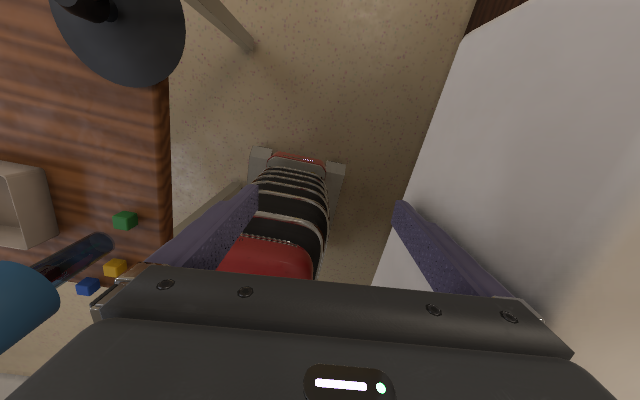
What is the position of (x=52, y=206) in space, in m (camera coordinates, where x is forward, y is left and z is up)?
(0.543, 0.646, -0.016)

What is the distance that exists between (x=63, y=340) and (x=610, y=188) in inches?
120.31

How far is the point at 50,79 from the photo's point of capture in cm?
44.9

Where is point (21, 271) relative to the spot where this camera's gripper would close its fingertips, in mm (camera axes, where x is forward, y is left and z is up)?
(186, 529, -121)

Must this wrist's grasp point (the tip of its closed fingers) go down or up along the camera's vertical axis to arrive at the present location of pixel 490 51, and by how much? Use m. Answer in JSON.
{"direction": "up", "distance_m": 0.101}

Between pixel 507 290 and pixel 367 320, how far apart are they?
0.259 ft

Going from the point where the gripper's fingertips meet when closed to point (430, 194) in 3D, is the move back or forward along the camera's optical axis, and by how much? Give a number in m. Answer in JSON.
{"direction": "back", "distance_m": 0.024}

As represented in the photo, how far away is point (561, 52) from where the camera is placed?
101 mm

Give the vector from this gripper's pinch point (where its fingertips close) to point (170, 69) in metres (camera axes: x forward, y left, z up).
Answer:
(0.226, 0.295, 0.256)

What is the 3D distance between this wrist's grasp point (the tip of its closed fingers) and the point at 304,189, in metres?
0.64

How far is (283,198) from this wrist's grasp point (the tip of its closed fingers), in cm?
57.1

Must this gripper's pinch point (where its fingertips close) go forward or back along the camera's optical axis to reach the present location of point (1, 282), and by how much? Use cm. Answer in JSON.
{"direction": "forward", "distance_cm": 16.1}

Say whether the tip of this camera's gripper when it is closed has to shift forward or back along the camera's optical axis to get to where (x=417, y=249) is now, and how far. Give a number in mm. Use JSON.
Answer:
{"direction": "back", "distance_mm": 54}

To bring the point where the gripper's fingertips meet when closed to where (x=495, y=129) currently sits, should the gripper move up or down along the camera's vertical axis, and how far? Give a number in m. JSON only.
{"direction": "up", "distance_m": 0.045}

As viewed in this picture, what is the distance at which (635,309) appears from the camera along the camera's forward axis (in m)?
0.09

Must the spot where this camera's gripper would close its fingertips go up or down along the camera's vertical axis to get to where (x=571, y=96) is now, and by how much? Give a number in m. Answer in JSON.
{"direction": "up", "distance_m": 0.047}

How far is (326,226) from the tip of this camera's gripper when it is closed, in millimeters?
603

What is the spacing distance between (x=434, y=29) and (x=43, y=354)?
3690mm

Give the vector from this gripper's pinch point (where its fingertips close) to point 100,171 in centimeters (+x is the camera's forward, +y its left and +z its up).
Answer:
(30.8, 51.0, 7.0)

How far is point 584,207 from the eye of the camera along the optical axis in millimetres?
82
